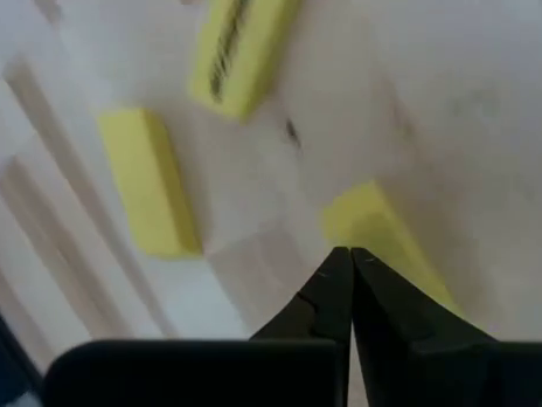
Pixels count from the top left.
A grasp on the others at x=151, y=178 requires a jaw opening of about 2 centimetres.
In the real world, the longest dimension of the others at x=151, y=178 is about 5 centimetres.
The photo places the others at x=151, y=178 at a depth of 13 centimetres.
